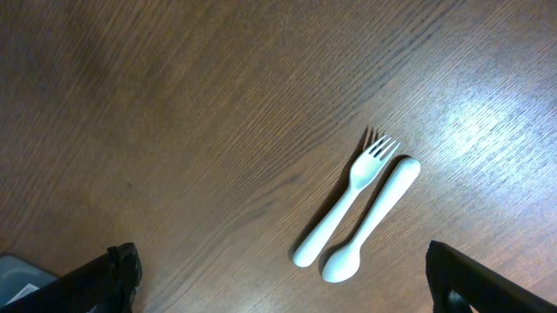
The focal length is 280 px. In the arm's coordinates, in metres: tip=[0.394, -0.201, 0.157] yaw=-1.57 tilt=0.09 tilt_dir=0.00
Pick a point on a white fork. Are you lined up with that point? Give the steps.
White fork: pixel (366, 168)
Spot straight below the gripper: (276, 134)
Offset right in the picture ≈ 0.081 m
Offset up in the picture ≈ -0.030 m
Picture right, in the arm's axes = (cos(yaw), sin(yaw)) = (cos(-1.57), sin(-1.57)) = (0.001, -1.000)
Picture up, in the arm's axes = (-sin(yaw), cos(yaw)) = (1.000, 0.001)
Move = offset right × picture right + offset up × picture up = 0.081 × (0.001, -1.000) + (-0.030) × (1.000, 0.001) = (-0.030, -0.081) m
Goal = tip + move = (0.394, -0.201) + (-0.030, -0.081) = (0.364, -0.282) m
Distance to move = √((-0.030)² + (-0.081)²) = 0.086 m
Lined up (within 0.02 m)? 0.086 ≥ 0.02, so no
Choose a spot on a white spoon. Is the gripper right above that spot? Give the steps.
White spoon: pixel (343, 262)
Spot straight below the gripper: (276, 134)
Offset right in the picture ≈ 0.070 m
Offset up in the picture ≈ -0.135 m
Picture right, in the arm's axes = (cos(yaw), sin(yaw)) = (cos(-1.57), sin(-1.57)) = (0.001, -1.000)
Picture up, in the arm's axes = (-sin(yaw), cos(yaw)) = (1.000, 0.001)
Move = offset right × picture right + offset up × picture up = 0.070 × (0.001, -1.000) + (-0.135) × (1.000, 0.001) = (-0.135, -0.070) m
Goal = tip + move = (0.394, -0.201) + (-0.135, -0.070) = (0.259, -0.271) m
Distance to move = √((-0.135)² + (-0.070)²) = 0.152 m
Lined up (within 0.02 m)? 0.152 ≥ 0.02, so no
